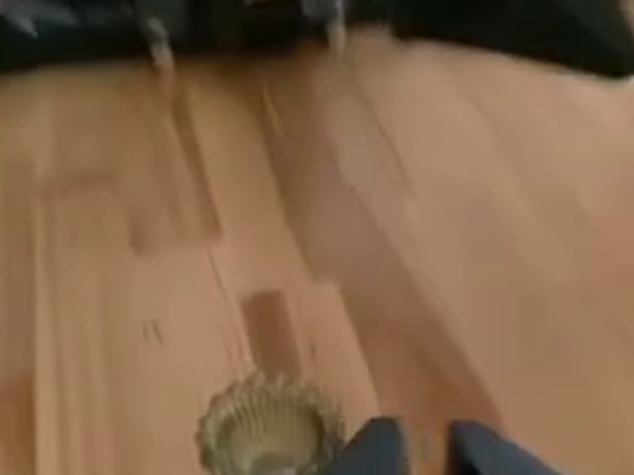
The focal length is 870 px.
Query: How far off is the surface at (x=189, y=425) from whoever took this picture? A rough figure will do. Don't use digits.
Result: thirteen inches
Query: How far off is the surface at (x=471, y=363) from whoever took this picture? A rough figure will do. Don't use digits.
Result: fourteen inches
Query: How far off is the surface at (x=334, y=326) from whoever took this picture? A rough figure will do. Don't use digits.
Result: fourteen inches
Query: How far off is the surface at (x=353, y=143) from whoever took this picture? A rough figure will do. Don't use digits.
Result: eighteen inches
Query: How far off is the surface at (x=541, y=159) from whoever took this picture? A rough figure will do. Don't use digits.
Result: eighteen inches
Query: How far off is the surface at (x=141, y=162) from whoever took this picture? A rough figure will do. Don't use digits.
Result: eighteen inches
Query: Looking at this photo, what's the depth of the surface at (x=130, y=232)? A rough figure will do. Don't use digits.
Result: sixteen inches
